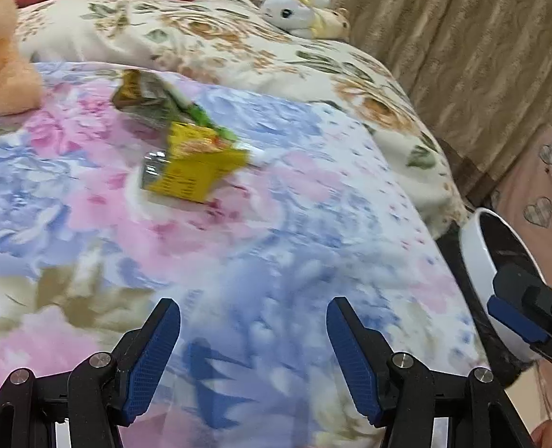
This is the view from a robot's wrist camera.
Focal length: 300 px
**camera to the floral quilt at (x=73, y=210) distance pls
[a] 0.158 metres [b] 0.698 metres [c] 0.332 metres**
a

**What depth would a depth sensor at the camera report for the surface at (x=441, y=239)?
[a] 0.314 metres [b] 0.465 metres [c] 0.212 metres [d] 0.689 metres**
a

**Need depth of the yellow crumpled wrapper at (x=196, y=162) from the camera.
[a] 0.268 metres [b] 0.173 metres**
b

**Give the depth of the white plush rabbit at (x=301, y=12) relative to the camera.
[a] 0.623 metres [b] 2.178 metres [c] 1.165 metres**
a

